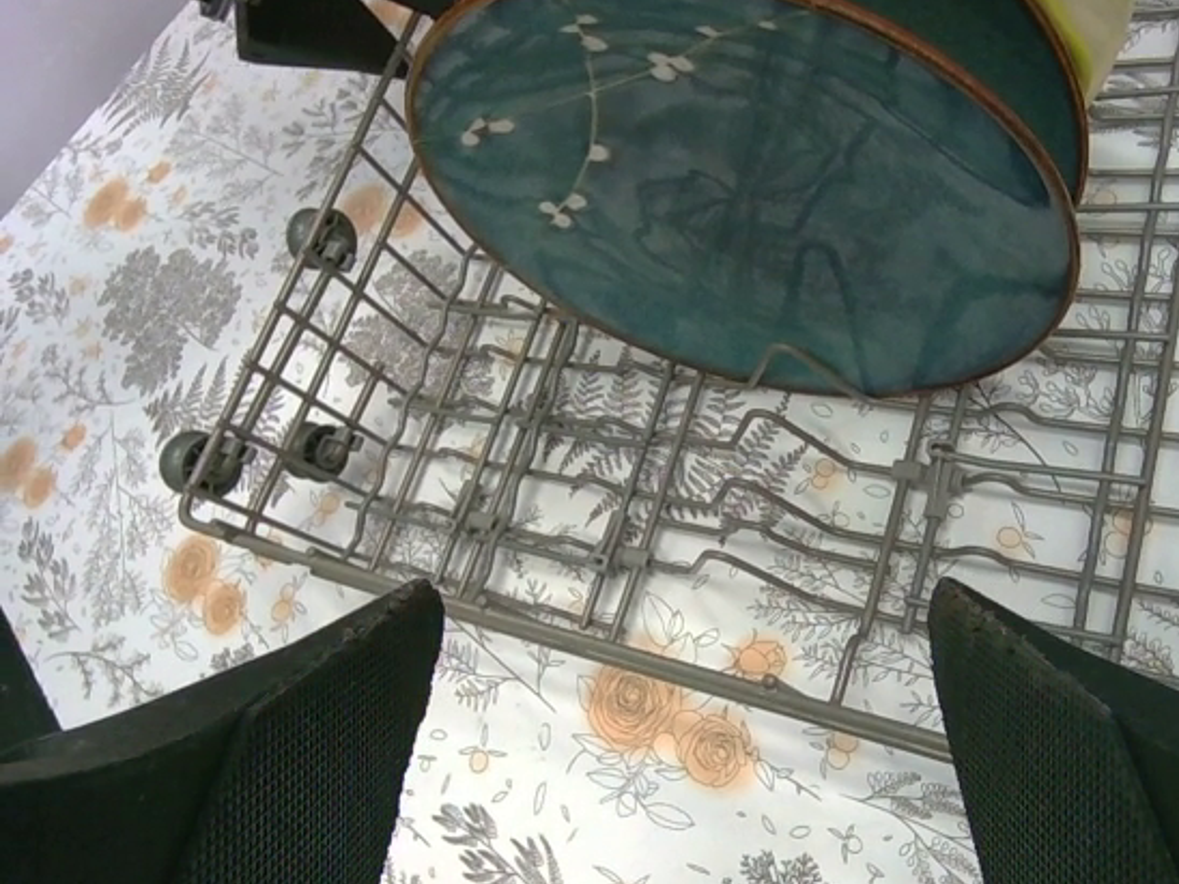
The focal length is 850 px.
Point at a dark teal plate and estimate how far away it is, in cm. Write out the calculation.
Pixel: (719, 168)
Opposite edges: (433, 32), (1053, 327)
Size in pixels = √((1053 − 433)² + (327 − 32)²) = 687 px
Physical size ≈ 19.9 cm
Depth = focal length × physical size ÷ size in pixels = 850 × 19.9 ÷ 687 = 24.6 cm
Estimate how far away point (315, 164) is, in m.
0.564
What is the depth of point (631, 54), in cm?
21.0
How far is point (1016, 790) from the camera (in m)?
0.107
